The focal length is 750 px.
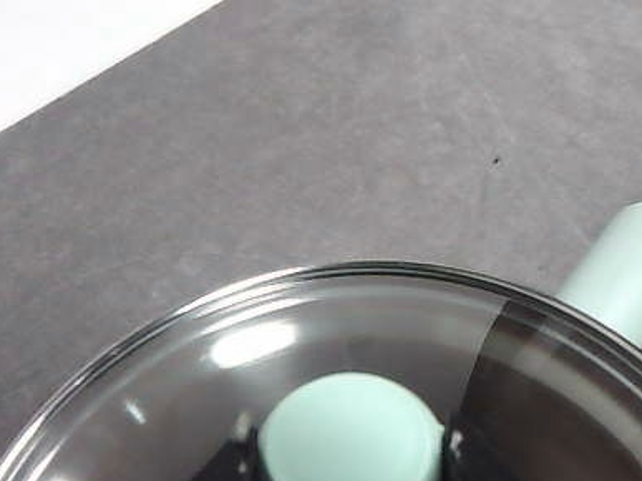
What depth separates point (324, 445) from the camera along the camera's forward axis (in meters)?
0.112

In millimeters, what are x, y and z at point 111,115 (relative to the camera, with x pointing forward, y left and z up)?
(515, 139, 84)

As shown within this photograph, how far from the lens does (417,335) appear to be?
0.648ft

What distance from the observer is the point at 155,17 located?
574 mm

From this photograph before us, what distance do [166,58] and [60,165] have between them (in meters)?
0.128

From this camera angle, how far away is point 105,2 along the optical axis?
0.537 metres

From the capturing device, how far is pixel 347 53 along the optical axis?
1.794 ft

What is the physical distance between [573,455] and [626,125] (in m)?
0.333

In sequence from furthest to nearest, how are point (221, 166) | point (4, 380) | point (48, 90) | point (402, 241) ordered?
1. point (48, 90)
2. point (221, 166)
3. point (402, 241)
4. point (4, 380)

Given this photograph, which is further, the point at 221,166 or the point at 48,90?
the point at 48,90

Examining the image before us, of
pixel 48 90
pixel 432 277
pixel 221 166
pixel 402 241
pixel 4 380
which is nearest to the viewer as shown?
pixel 432 277

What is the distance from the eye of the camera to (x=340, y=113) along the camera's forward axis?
495 mm

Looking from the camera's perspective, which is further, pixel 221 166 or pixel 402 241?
pixel 221 166

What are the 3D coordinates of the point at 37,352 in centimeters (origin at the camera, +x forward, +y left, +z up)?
(37.3, 13.8, -5.5)

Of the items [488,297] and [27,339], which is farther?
[27,339]

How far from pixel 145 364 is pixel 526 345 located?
96 millimetres

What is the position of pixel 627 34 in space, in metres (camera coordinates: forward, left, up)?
(0.534, -0.218, 0.146)

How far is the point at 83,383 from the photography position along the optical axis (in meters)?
0.182

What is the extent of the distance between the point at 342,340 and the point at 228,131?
31.3cm

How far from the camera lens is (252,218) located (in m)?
0.430

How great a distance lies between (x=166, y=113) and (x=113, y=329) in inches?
7.26

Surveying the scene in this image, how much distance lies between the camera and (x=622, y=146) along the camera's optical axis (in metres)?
0.447

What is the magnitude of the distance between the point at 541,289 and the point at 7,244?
0.293 metres
